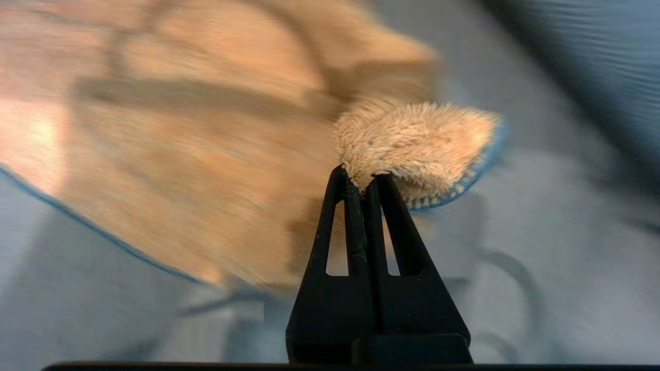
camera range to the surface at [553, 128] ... 0.16 m
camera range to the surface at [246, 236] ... 0.17 m
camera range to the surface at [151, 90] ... 0.16 m
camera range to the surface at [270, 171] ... 0.16 m
